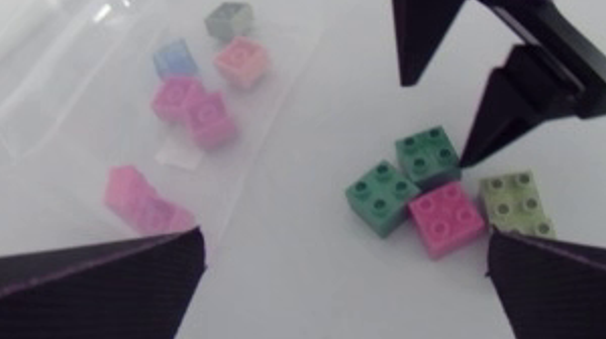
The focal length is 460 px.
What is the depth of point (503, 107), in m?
0.196
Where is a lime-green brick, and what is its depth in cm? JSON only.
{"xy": [510, 190], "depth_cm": 24.0}
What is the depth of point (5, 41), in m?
0.239
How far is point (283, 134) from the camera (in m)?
0.320
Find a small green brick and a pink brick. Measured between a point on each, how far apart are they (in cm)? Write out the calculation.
Small green brick: pixel (378, 196), depth: about 25.1 cm
Pink brick: pixel (447, 216), depth: about 23.8 cm
Offset in the image plane: about 3.7 cm
Depth offset = 25.1 - 23.8 = 1.3 cm
Distance = sqrt(offset in the image plane^2 + depth offset^2) = sqrt(3.7^2 + 1.3^2) = 3.9 cm
